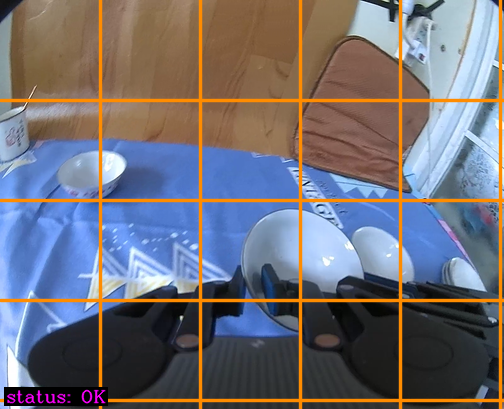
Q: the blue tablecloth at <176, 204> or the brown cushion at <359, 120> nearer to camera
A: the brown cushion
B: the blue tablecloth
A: B: the blue tablecloth
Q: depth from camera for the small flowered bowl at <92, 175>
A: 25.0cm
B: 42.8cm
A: A: 25.0cm
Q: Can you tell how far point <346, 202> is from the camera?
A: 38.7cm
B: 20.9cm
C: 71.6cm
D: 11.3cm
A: A: 38.7cm
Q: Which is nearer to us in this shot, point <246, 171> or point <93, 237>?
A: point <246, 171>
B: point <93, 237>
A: B: point <93, 237>
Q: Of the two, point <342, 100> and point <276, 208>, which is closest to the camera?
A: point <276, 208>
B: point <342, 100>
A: A: point <276, 208>
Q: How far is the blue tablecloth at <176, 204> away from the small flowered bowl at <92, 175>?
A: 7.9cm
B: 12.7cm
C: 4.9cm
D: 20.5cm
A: B: 12.7cm
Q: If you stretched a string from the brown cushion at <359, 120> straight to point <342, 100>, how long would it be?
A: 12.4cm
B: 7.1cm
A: B: 7.1cm
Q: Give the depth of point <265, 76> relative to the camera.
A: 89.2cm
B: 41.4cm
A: B: 41.4cm
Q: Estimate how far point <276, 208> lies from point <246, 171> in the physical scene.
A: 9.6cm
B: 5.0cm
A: A: 9.6cm
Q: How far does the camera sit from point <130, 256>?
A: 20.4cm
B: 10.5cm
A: A: 20.4cm
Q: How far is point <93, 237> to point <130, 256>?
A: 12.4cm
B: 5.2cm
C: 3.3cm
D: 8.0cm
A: B: 5.2cm
